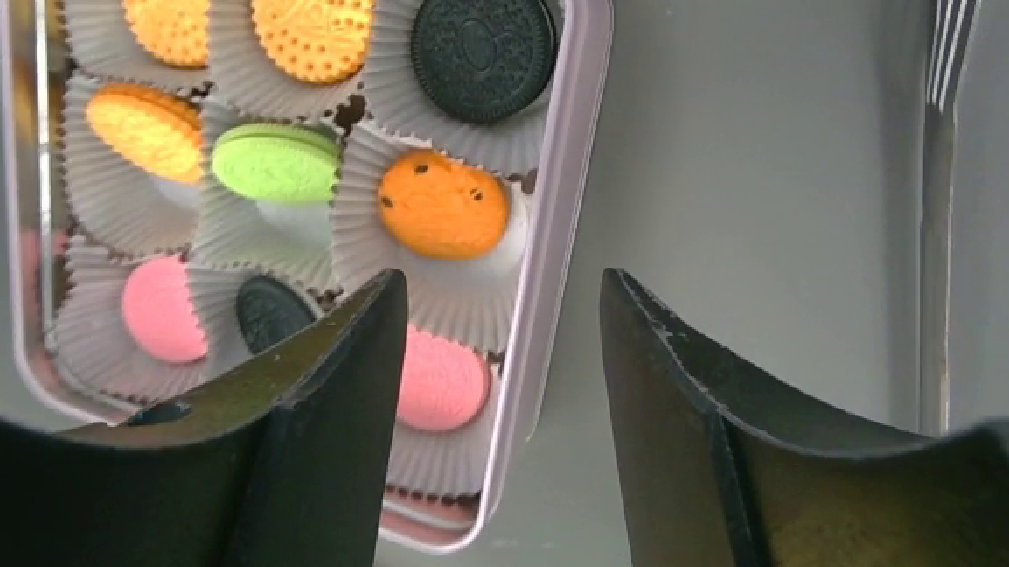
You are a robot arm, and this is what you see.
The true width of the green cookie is 4 centimeters.
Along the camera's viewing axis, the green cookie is 22 centimeters out.
